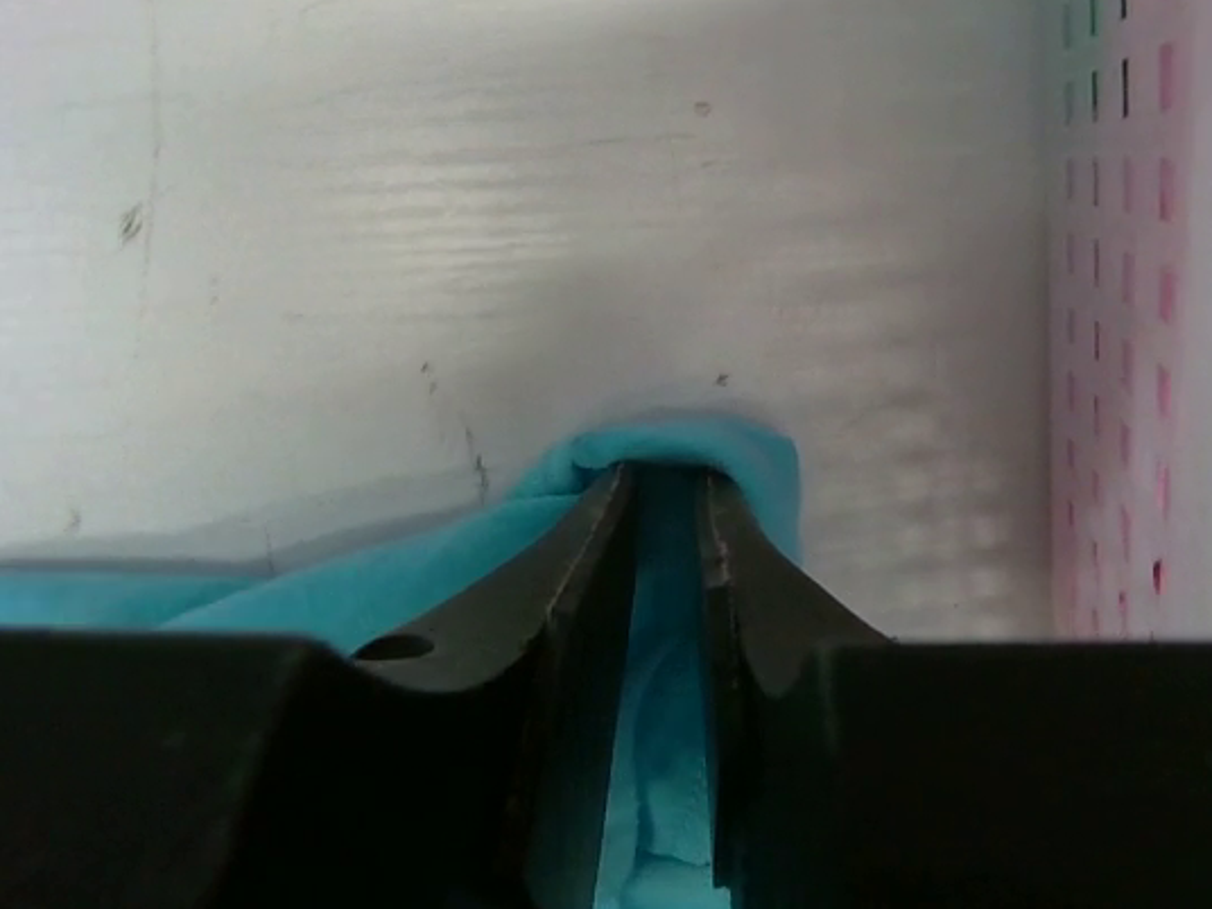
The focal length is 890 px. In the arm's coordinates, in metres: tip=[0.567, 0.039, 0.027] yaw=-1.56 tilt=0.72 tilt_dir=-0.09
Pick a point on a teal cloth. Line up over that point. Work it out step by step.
Teal cloth: at (351, 598)
Going straight down, the gripper lands at: (663, 484)
Gap right in the image ≈ -0.052 m
Gap up in the image ≈ -0.018 m
Image right, in the arm's axes = (cos(yaw), sin(yaw)) = (cos(-1.56), sin(-1.56)) = (0.011, -1.000)
Image up, in the arm's axes = (-sin(yaw), cos(yaw)) = (1.000, 0.011)
Move = gap right × image right + gap up × image up = -0.052 × (0.011, -1.000) + (-0.018) × (1.000, 0.011) = (-0.019, 0.052) m
Goal = tip + move = (0.567, 0.039) + (-0.019, 0.052) = (0.548, 0.091) m
Distance to move = √((-0.019)² + 0.052²) = 0.055 m
Lined up before moving (within 0.02 m)? 0.055 ≥ 0.02, so no
